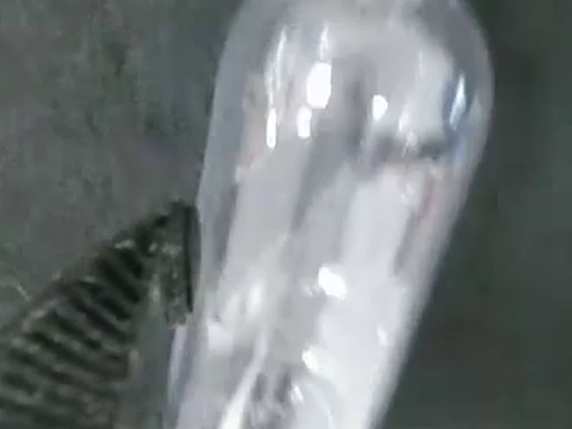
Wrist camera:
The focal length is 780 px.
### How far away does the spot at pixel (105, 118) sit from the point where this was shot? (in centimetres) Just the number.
14.6

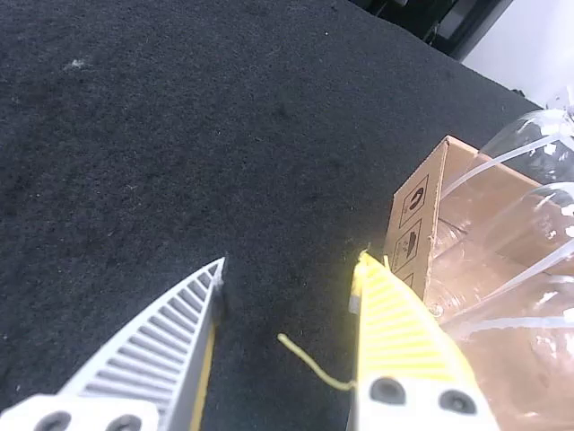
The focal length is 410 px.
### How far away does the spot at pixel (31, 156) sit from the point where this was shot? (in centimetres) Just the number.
19.0

